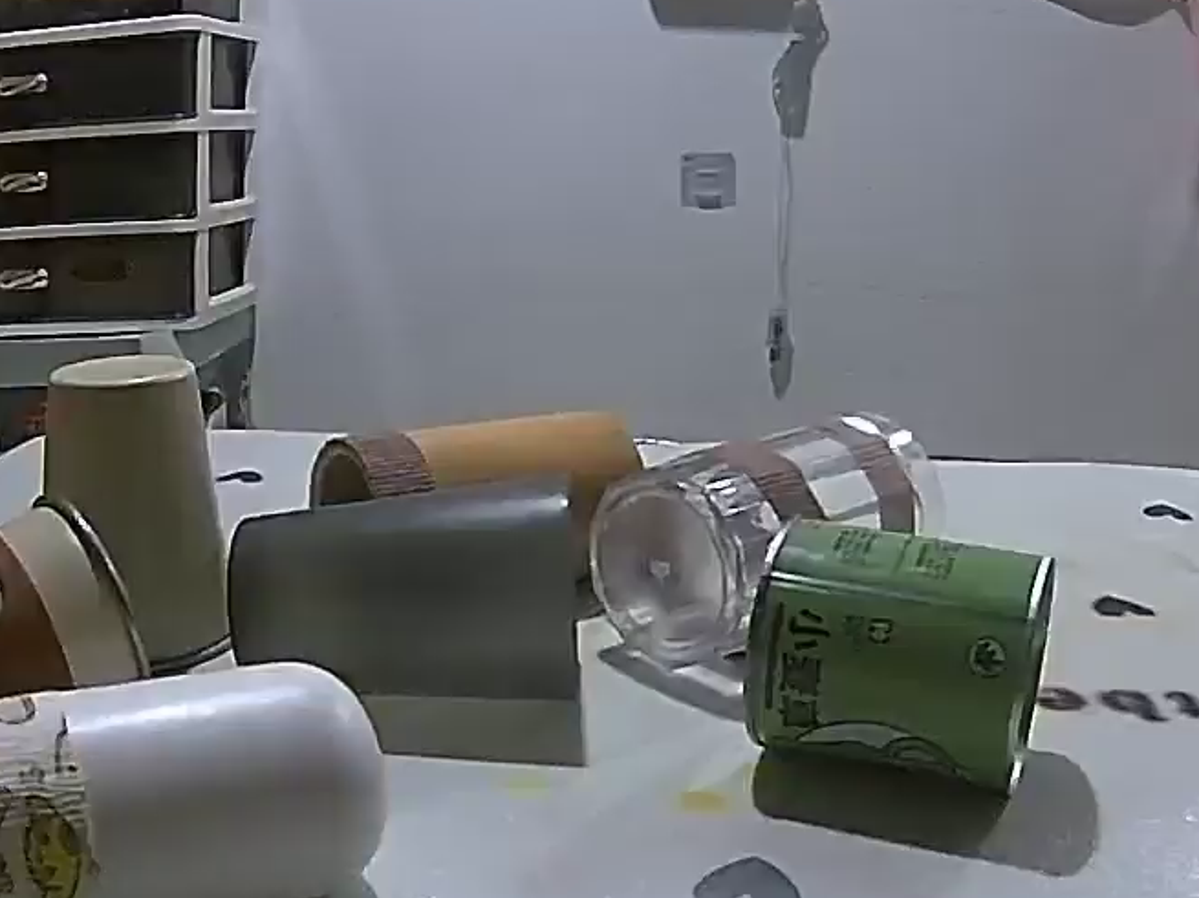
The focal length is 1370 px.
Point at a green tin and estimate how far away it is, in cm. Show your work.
Pixel: (886, 644)
Edge pixels: (752, 626), (1040, 677)
Apparent size = sqrt((1040 - 752)**2 + (677 - 626)**2) = 292 px
Real size ~ 8.5 cm
Depth = focal length * real size / apparent size = 1370 * 8.5 / 292 = 39.9 cm
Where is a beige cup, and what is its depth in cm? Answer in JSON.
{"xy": [11, 611], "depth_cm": 36.0}
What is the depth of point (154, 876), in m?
0.30
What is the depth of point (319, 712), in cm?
32.4
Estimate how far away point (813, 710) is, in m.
0.40
